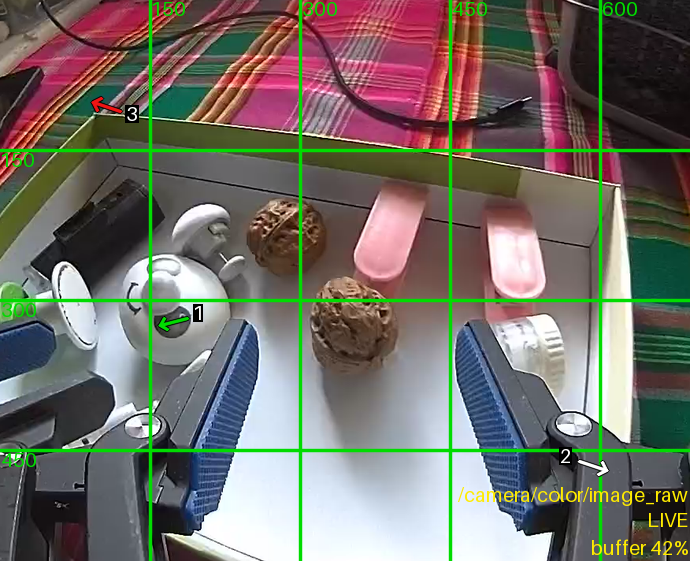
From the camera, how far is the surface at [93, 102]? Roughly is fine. 11in
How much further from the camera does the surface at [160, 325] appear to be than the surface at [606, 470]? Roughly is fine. 3in
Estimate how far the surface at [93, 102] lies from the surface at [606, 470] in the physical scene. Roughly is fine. 14in
